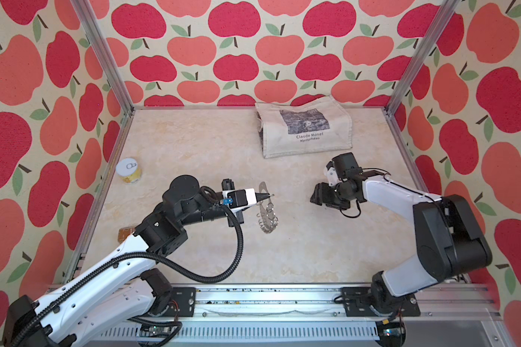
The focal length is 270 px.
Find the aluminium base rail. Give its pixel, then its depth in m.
(211, 302), 0.766 m
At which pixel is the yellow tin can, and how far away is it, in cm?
(128, 169), 97.1 cm
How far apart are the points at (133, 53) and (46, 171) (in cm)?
53.9
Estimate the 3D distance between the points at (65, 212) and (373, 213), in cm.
98.8
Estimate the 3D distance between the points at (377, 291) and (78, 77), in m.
1.071
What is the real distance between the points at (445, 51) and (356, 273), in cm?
78.7
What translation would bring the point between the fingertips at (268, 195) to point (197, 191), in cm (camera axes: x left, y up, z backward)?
14.4, 3.3, 11.6
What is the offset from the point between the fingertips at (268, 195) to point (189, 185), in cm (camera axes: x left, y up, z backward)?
16.1, 4.3, 10.6
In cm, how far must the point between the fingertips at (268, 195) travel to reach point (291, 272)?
32.2
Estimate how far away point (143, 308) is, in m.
0.624
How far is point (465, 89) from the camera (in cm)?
84.0
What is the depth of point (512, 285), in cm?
69.0
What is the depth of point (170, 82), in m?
1.182
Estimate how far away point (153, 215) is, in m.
0.560
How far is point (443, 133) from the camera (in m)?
0.942
